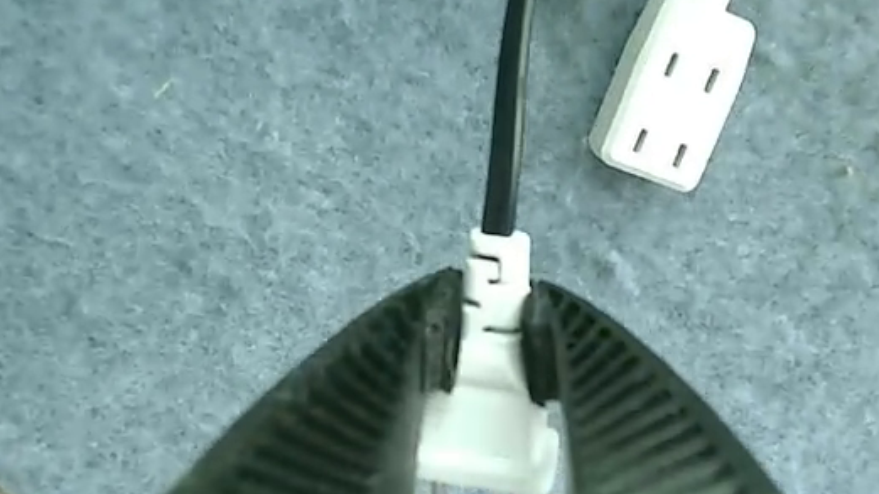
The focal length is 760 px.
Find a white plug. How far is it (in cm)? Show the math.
Location: (682, 63)
Opposite edges: (621, 54), (733, 101)
Size in the image = √((733 − 621)² + (101 − 54)²) = 121 px
True size ≈ 3.3 cm
Depth = focal length × true size / size in the image = 760 × 3.3 / 121 = 20.7 cm
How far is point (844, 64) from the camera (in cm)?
22.6
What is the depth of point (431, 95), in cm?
21.5
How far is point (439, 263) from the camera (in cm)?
22.2
